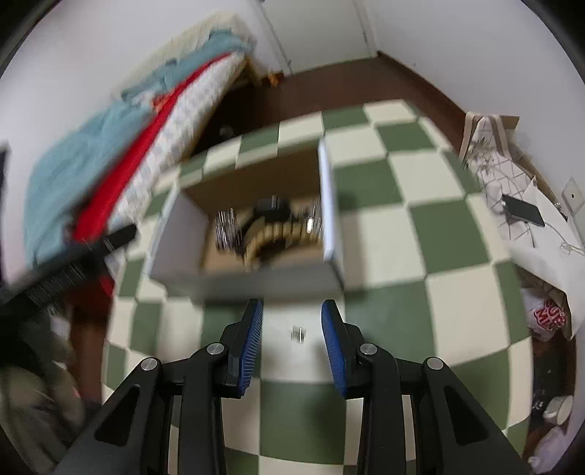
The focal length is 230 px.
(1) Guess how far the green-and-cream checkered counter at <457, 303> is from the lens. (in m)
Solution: Around 0.149 m.
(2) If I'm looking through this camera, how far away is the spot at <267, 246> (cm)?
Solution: Around 22.8 cm.
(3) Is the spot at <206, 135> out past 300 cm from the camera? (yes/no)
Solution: No.
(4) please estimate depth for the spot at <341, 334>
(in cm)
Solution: Around 7.9 cm.
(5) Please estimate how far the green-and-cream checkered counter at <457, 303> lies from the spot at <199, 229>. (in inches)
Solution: Around 11.6 in.
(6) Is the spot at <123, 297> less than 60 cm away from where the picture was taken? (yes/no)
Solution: Yes.
